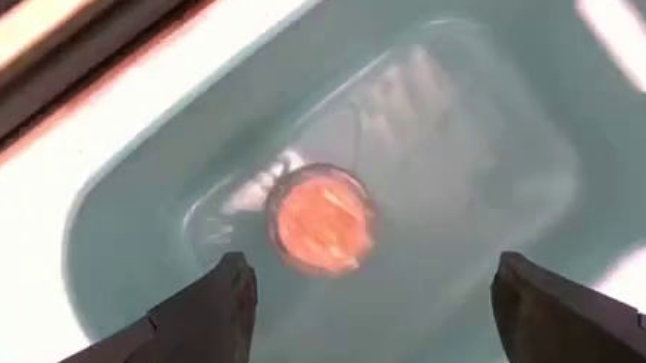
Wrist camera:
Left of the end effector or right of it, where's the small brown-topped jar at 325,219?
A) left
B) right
A) left

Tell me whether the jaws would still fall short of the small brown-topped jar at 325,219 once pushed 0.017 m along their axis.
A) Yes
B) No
A) Yes

